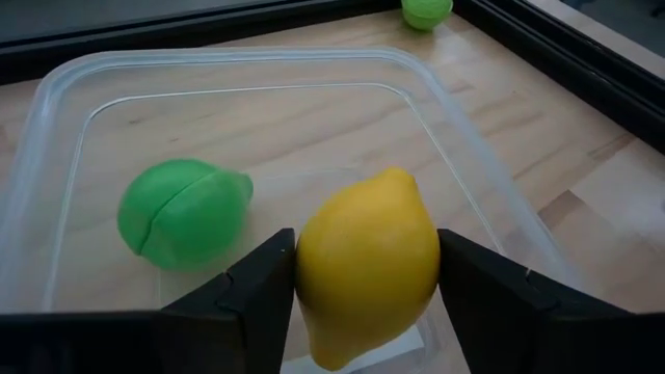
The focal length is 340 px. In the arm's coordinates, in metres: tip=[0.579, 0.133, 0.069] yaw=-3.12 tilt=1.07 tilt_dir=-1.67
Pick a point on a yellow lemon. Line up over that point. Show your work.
Yellow lemon: pixel (366, 264)
Going straight down, the gripper lands at: (366, 248)
Error right in the image ≈ -0.006 m
Error up in the image ≈ -0.017 m
Image right, in the arm's axes = (cos(yaw), sin(yaw)) = (cos(-3.12), sin(-3.12)) = (-1.000, -0.022)
Image up, in the arm's axes = (-sin(yaw), cos(yaw)) = (0.022, -1.000)
Move = error right × image right + error up × image up = -0.006 × (-1.000, -0.022) + (-0.017) × (0.022, -1.000) = (0.006, 0.017) m
New position = tip + move = (0.579, 0.133) + (0.006, 0.017) = (0.585, 0.150) m
Length of the move = √(0.006² + 0.017²) = 0.018 m
Already lined up (within 0.02 m)? 0.018 < 0.02, so yes
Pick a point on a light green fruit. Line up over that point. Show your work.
Light green fruit: pixel (182, 212)
Going straight down, the gripper lands at: (366, 248)
Error right in the image ≈ -0.065 m
Error up in the image ≈ 0.018 m
Image right, in the arm's axes = (cos(yaw), sin(yaw)) = (cos(-3.12), sin(-3.12)) = (-1.000, -0.022)
Image up, in the arm's axes = (-sin(yaw), cos(yaw)) = (0.022, -1.000)
Move = error right × image right + error up × image up = -0.065 × (-1.000, -0.022) + 0.018 × (0.022, -1.000) = (0.065, -0.017) m
New position = tip + move = (0.579, 0.133) + (0.065, -0.017) = (0.644, 0.116) m
Length of the move = √(0.065² + (-0.017)²) = 0.067 m
Already lined up (within 0.02 m)? 0.067 ≥ 0.02, so no
